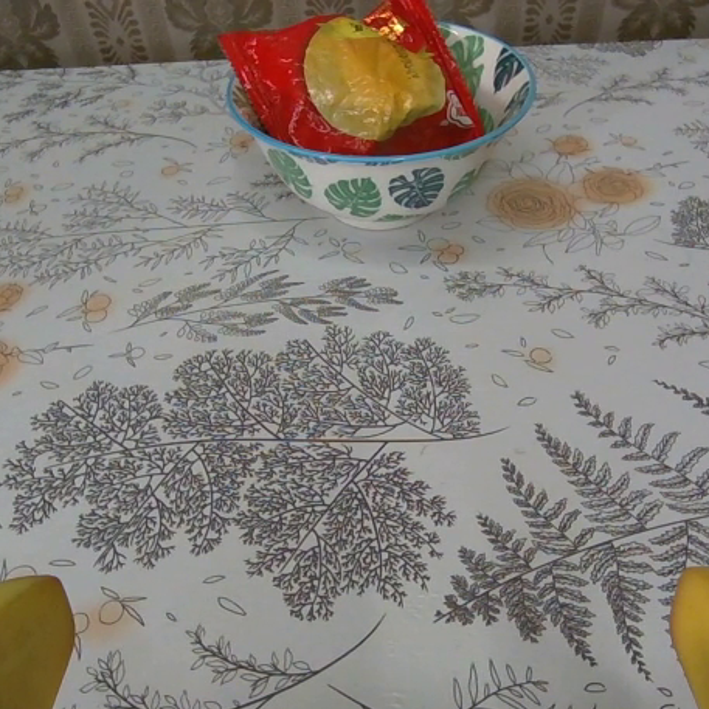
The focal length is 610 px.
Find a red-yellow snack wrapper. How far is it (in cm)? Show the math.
Pixel: (352, 78)
Edge pixels: (305, 57), (430, 113)
Apparent size = √((430 - 305)² + (113 - 57)²) = 137 px
Actual size ≈ 5.5 cm
Depth = focal length · actual size / apparent size = 610 · 5.5 / 137 = 24.5 cm
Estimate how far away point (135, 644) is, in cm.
15.9
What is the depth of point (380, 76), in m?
0.25
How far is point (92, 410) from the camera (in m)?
0.21
